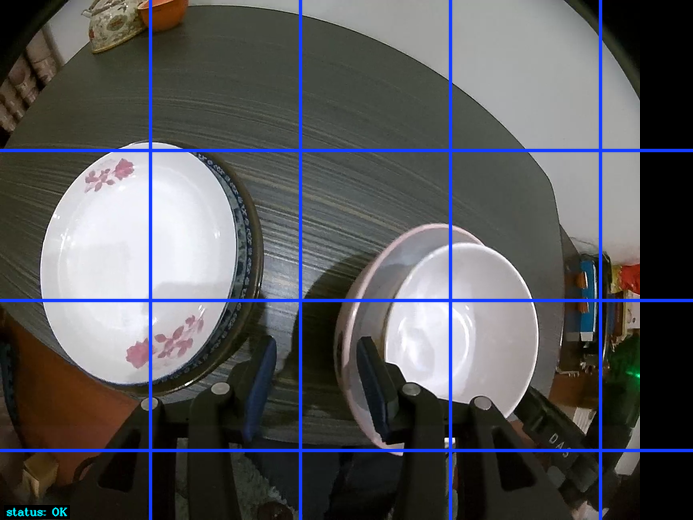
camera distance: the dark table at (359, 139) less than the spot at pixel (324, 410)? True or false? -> False.
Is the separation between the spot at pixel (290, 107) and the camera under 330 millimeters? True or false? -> True.
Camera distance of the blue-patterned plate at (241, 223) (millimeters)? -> 141 millimeters.
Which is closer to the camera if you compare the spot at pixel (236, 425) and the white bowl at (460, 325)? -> That would be the spot at pixel (236, 425).
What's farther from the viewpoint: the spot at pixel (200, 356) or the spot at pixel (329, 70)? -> Probably the spot at pixel (329, 70).
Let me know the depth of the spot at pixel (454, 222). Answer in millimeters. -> About 227 millimeters.
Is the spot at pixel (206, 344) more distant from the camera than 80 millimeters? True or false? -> True.
